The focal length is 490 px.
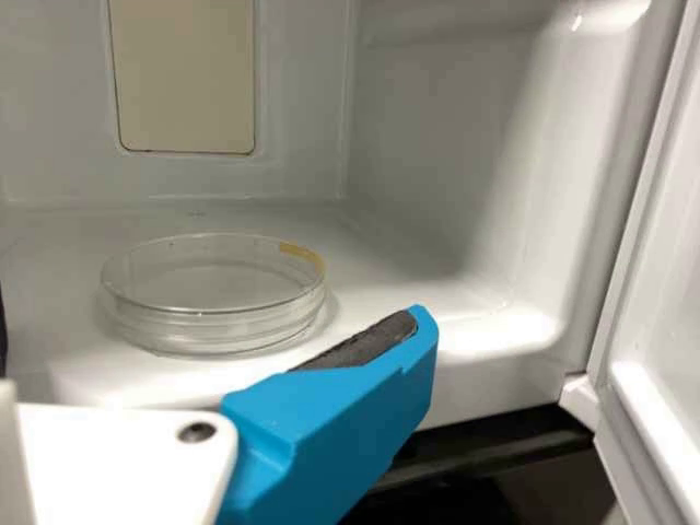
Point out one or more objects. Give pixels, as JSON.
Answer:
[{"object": "dish", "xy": [209, 329]}]

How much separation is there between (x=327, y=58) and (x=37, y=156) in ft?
0.760

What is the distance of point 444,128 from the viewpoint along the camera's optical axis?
293 mm

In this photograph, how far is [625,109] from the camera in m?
0.180

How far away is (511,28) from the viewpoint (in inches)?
9.21

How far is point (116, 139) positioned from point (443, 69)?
0.246 metres

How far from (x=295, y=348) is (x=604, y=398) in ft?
0.401

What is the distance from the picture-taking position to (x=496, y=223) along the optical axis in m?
0.248

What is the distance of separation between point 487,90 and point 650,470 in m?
0.183

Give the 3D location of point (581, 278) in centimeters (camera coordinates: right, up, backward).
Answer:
(9.3, -0.7, -19.8)

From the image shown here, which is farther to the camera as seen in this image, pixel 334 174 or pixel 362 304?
pixel 334 174

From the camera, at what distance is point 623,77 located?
0.178 meters

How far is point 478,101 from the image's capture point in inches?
10.25

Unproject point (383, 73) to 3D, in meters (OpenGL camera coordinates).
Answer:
(0.025, 0.140, -0.369)

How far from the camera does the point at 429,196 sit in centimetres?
31.2

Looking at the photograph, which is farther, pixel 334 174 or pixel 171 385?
pixel 334 174

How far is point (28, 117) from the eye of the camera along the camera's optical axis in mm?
354

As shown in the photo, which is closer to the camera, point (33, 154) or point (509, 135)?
point (509, 135)
